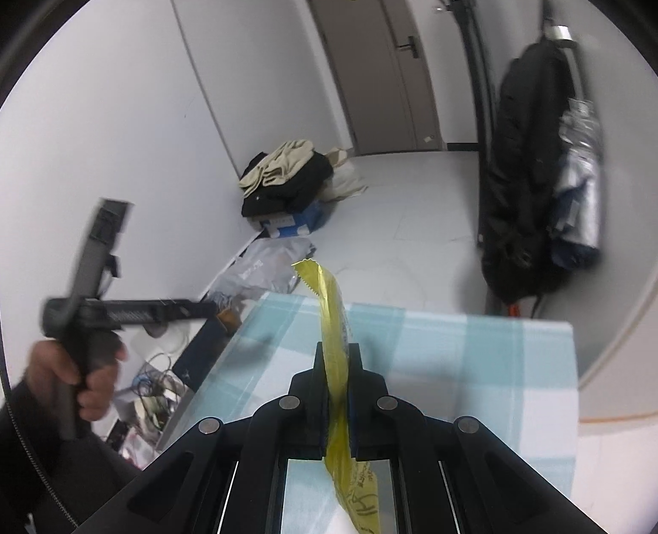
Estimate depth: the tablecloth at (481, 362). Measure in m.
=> around 0.215 meters
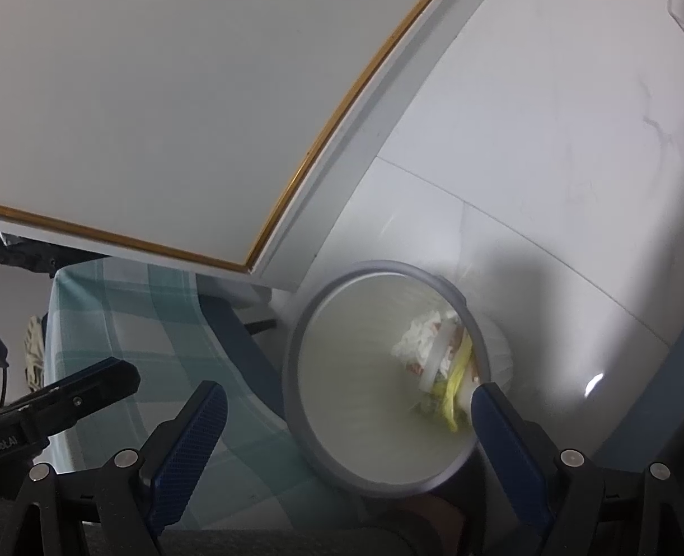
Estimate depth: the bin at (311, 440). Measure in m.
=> around 0.299 meters
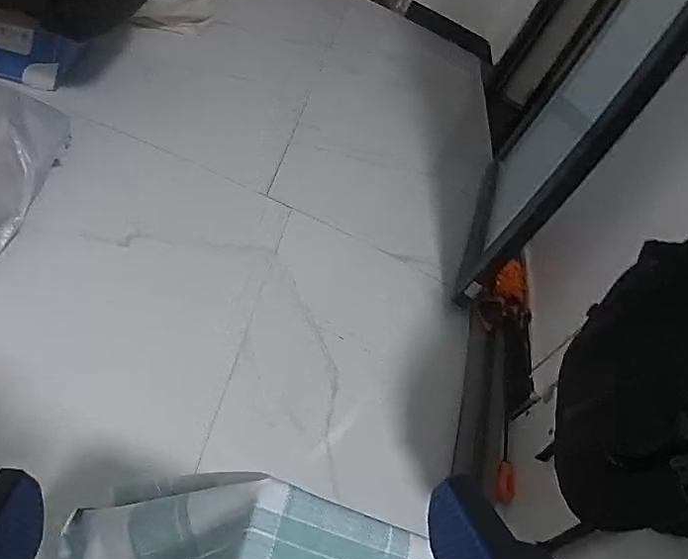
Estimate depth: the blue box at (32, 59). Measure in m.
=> around 0.952 meters
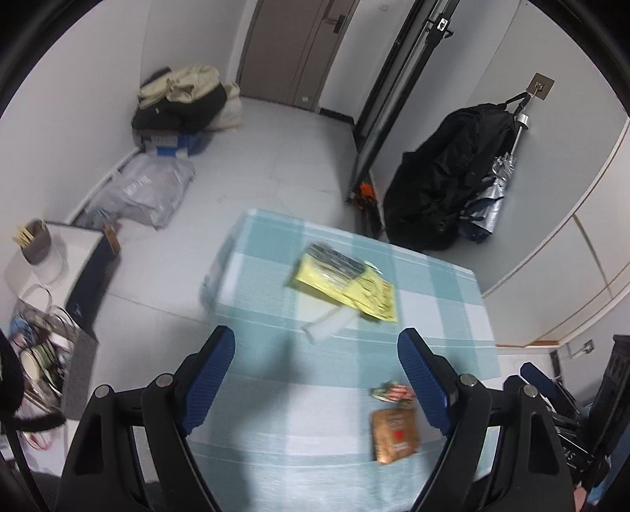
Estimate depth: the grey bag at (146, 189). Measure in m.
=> around 0.645 meters
